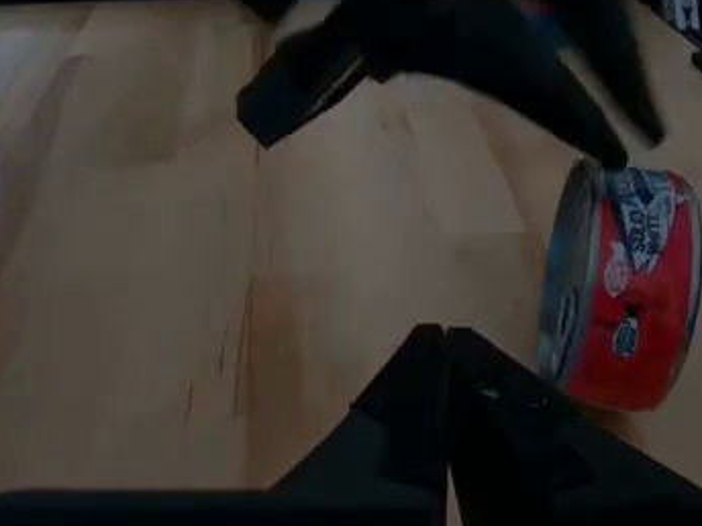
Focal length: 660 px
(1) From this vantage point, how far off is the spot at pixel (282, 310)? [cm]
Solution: About 27.7 cm
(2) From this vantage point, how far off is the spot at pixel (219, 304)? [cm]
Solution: About 28.0 cm
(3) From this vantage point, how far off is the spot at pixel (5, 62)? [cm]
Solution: About 46.5 cm
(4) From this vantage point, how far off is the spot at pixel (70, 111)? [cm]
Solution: About 41.1 cm
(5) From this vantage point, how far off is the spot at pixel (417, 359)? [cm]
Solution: About 9.0 cm
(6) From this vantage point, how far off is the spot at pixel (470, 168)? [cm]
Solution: About 35.6 cm
